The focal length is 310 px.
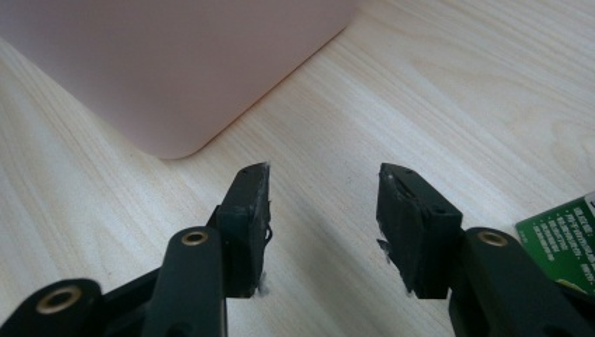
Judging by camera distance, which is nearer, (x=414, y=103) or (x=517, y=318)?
(x=517, y=318)

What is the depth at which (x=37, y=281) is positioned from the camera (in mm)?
130

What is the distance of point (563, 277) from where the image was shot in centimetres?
10.4

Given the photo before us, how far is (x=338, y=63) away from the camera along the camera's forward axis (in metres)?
0.169

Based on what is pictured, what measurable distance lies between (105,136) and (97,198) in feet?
0.112

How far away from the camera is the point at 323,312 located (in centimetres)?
11.9

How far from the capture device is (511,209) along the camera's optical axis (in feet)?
0.429

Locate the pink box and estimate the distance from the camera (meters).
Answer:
(174, 69), 0.107 meters

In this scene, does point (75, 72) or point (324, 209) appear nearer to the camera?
point (75, 72)

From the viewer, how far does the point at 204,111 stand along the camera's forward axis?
13.2cm

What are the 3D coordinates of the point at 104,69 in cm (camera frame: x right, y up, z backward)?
(-5.9, 3.0, -9.2)

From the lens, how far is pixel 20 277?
0.131 m

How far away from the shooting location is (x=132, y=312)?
0.063 meters

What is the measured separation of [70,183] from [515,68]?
0.774 ft

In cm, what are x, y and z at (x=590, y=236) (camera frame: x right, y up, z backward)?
(9.2, -2.1, -9.5)

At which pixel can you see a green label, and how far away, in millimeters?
(571,235), 101 millimeters

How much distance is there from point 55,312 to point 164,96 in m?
0.080

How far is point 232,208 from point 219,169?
0.253ft

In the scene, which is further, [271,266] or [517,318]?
[271,266]
